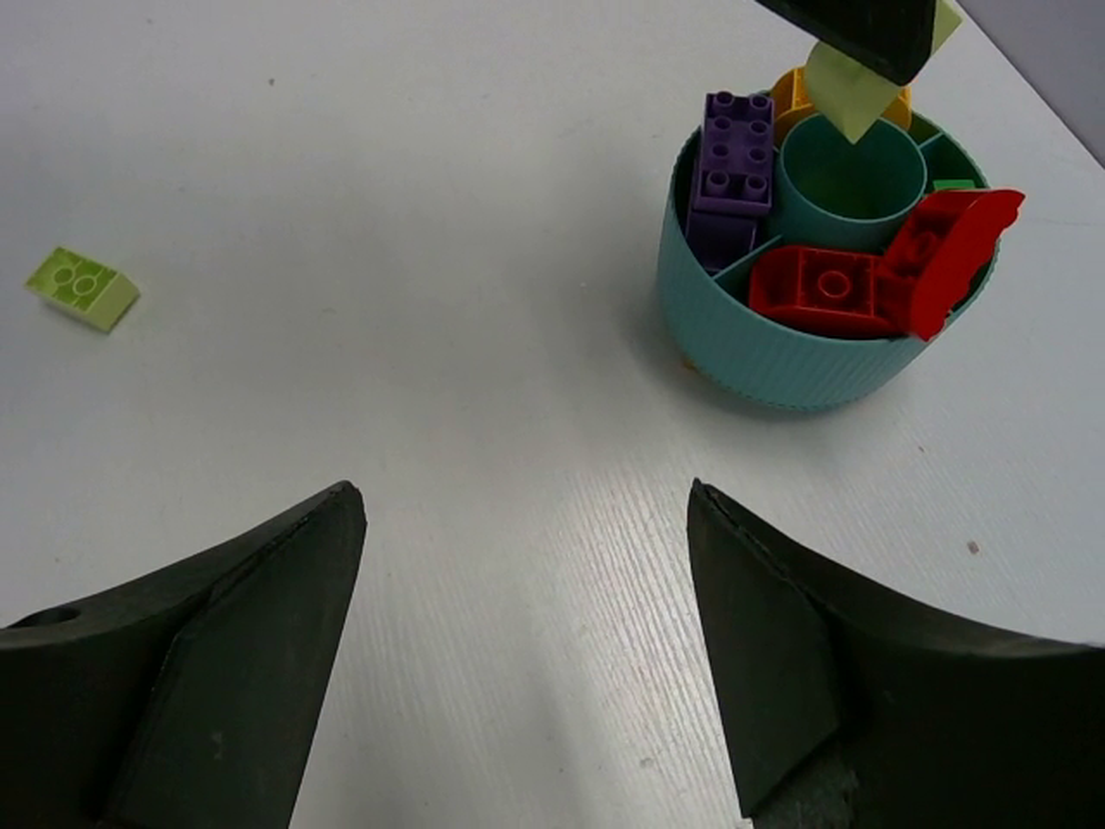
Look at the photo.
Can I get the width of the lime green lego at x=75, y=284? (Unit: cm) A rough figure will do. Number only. 3
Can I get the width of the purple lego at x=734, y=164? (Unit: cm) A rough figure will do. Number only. 3
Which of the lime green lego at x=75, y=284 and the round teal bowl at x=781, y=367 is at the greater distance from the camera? lime green lego
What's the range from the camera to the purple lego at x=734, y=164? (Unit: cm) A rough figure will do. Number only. 29
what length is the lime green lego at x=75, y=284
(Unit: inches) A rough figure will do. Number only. 2
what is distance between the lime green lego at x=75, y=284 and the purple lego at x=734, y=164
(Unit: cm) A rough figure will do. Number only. 37
